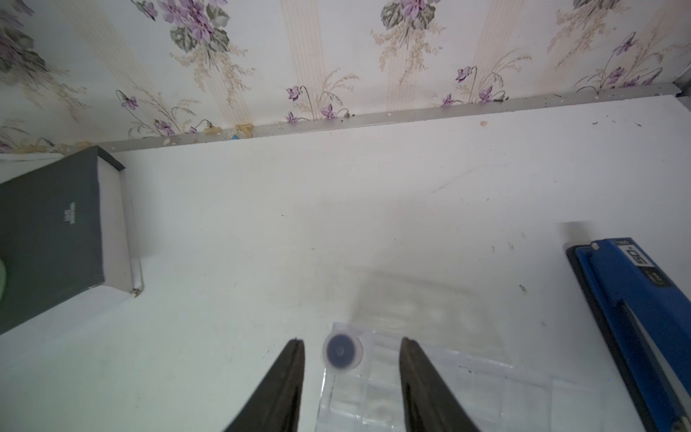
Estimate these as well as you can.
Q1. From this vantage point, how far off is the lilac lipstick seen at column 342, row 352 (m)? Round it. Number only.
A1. 0.11

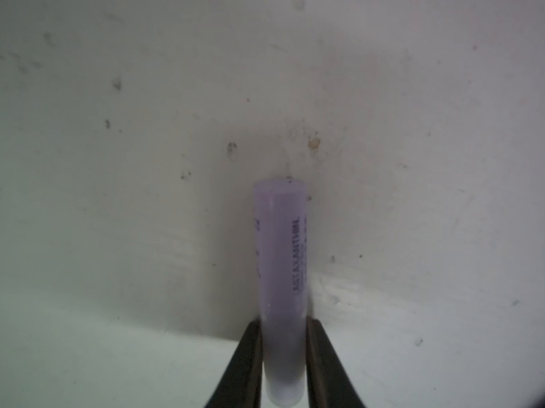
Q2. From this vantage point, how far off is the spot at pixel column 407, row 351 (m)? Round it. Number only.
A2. 0.10

